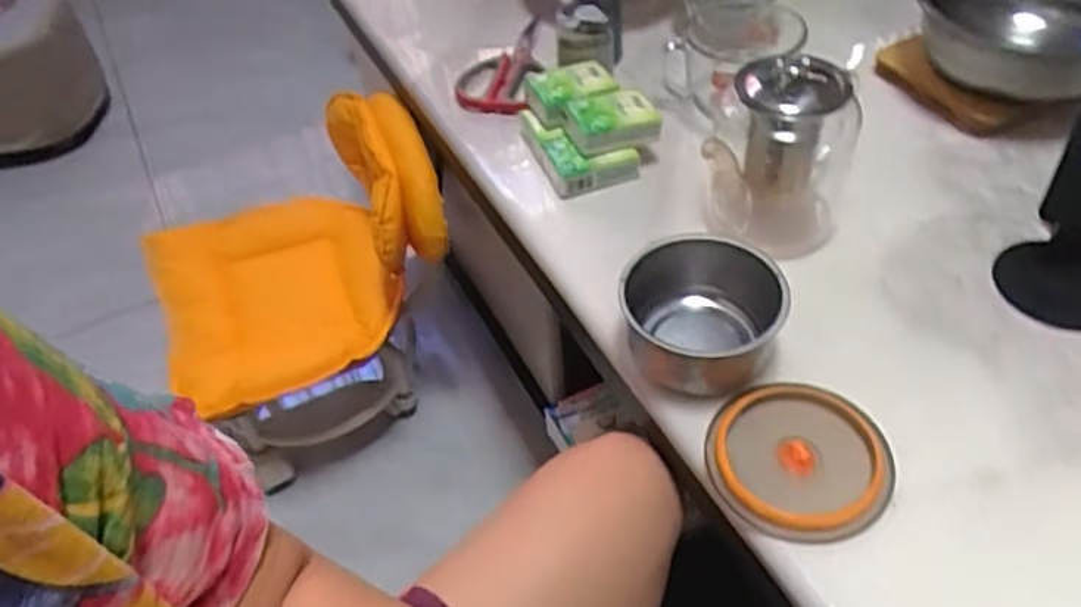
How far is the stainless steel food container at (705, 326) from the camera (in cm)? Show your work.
Edges: (620, 304), (791, 304)
True span ≈ 12.2 cm
Span in the image = 791 - 620 = 171 px
Focal length ≈ 820 px
Depth = focal length × true span / span in the image = 820 × 12.2 / 171 = 58.5 cm
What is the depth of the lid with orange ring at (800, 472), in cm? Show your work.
Edges: (705, 462), (895, 462)
True span ≈ 12.1 cm
Span in the image = 895 - 705 = 190 px
Depth = focal length × true span / span in the image = 820 × 12.1 / 190 = 52.2 cm
